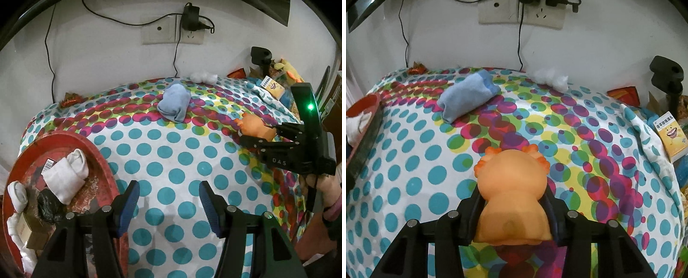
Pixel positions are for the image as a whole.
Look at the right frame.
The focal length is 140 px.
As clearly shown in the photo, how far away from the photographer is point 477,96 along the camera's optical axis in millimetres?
195

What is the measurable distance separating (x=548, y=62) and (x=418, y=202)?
32.7cm

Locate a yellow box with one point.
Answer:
(671, 136)

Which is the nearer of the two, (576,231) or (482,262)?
(576,231)

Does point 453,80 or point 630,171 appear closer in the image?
point 630,171

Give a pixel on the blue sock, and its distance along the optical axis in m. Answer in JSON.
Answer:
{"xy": [468, 94], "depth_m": 0.185}

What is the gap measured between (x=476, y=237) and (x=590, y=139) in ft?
0.596

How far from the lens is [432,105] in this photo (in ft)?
0.720

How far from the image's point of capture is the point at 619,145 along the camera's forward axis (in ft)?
0.590

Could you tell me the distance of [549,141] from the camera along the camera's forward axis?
0.177 metres

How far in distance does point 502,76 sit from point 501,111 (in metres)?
0.115

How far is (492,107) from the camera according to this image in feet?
0.707

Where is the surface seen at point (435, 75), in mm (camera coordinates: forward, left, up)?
(303, 207, 170)

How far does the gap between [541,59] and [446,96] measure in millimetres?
208

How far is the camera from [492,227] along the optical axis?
0.066 m

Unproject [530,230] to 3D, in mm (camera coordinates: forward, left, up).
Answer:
(65, -7, -48)

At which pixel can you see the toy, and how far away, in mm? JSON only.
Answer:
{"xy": [511, 192], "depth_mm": 83}

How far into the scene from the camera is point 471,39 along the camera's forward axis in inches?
10.26

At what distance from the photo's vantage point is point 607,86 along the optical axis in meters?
0.263

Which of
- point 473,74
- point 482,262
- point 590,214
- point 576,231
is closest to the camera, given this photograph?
point 576,231
